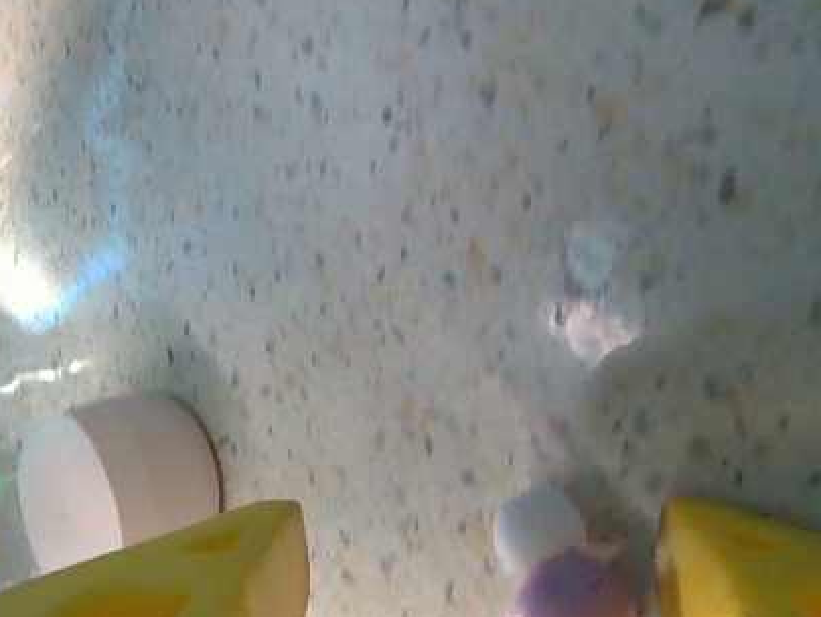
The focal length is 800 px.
Measured from the camera, the paler earbud near <540, 530> is 10 cm away.
